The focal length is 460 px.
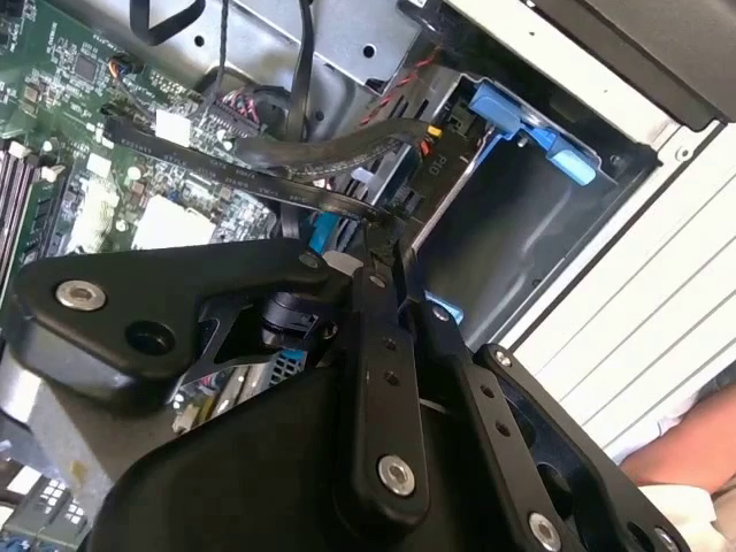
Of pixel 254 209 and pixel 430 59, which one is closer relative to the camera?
pixel 430 59

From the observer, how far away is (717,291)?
1.169 ft

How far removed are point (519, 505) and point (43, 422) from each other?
0.070 metres

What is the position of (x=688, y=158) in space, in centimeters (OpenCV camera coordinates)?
(9.9, -3.6, 13.9)

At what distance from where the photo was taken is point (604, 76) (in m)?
0.129

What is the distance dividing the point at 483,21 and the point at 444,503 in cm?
11.9

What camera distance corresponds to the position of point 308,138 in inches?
11.55

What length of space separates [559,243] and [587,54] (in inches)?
2.88

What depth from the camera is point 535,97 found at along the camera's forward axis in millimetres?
147

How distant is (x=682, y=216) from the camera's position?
12.88 inches

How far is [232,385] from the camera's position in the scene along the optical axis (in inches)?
11.08

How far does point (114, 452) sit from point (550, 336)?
1.210 feet

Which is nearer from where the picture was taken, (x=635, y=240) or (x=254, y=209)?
(x=254, y=209)

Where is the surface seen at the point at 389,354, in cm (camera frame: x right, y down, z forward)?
(0.4, 1.5, 8.9)

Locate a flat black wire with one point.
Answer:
(294,197)

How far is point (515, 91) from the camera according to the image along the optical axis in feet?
0.485

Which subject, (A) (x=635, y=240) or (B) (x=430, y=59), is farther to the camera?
(A) (x=635, y=240)

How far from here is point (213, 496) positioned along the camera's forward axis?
5.7 centimetres
